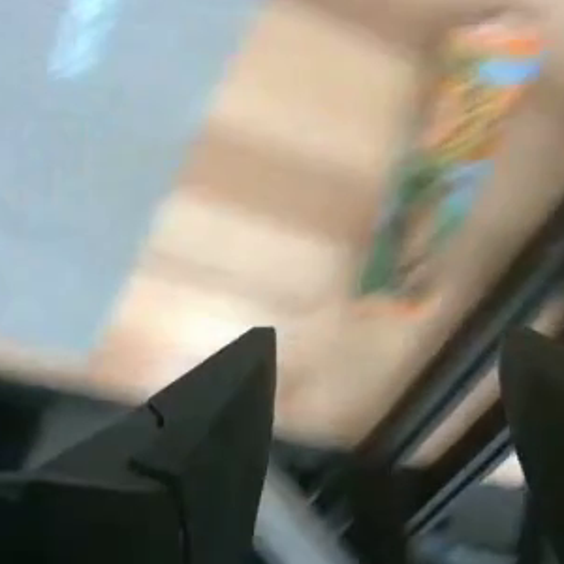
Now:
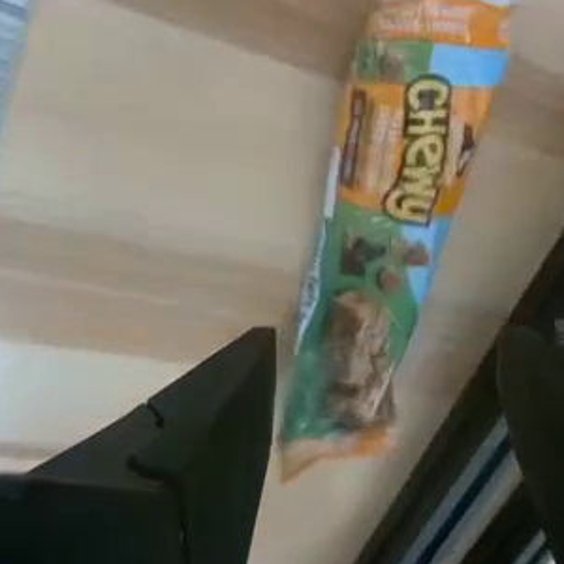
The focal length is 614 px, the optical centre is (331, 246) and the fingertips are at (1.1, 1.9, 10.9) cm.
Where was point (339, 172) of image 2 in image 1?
[413, 124]
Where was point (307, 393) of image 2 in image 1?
[378, 265]
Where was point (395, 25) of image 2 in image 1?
[460, 44]
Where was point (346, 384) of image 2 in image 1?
[402, 266]
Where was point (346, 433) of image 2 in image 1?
[401, 296]
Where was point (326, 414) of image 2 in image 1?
[390, 279]
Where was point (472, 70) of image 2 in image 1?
[498, 77]
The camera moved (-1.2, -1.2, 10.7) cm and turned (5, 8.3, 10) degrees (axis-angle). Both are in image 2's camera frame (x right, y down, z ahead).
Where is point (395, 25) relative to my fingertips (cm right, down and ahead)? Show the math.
Match in image 1: (460, 44)
Lens distortion: small
With the camera's turn undone = (460, 44) rotated by (-5, -8.3, -10) degrees = (337, 93)
Shift in y = 93 - 25 = 68 px
Pixels from centre = 93 - 246 = -153 px
Depth = (focal length × move down - pixels from centre × move ahead) / shift = (614 × (-1.2) - (-153) × 10.7) / 68 = (-736.8 - (-1637.1)) / 68 = 900.3 / 68 = 13.2 cm
Right of the camera = (x - centre x) × depth / focal length = (395 - 331) × 13.2 / 614 = 1.4 cm
Down from the camera = (y - centre y) × depth / focal length = (25 - 246) × 13.2 / 614 = -4.8 cm
Offset = (right, down, depth) - fingertips = (1.4, -4.8, 13.2) - (1.1, 1.9, 10.9) = (0.3, -6.7, 2.3) cm
Between the fingers? no
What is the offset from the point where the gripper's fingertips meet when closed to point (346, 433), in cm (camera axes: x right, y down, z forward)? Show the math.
Match in image 1: (401, 296)
Lens distortion: small
With the camera's turn undone = (401, 296) rotated by (-5, -8.3, -10) degrees = (325, 344)
Shift in y = 344 - 433 = -89 px
Pixels from centre = 344 - 246 = 98 px
Depth = (focal length × move down - pixels from centre × move ahead) / shift = (614 × (-1.2) - 98 × 10.7) / (-89) = (-736.8 - 1048.6) / (-89) = -1785.4 / (-89) = 20.1 cm
Right of the camera = (x - centre x) × depth / focal length = (346 - 331) × 20.1 / 614 = 0.5 cm
Down from the camera = (y - centre y) × depth / focal length = (433 - 246) × 20.1 / 614 = 6.1 cm
Offset = (right, down, depth) - fingertips = (0.5, 6.1, 20.1) - (1.1, 1.9, 10.9) = (-0.6, 4.2, 9.2) cm
Between the fingers? no
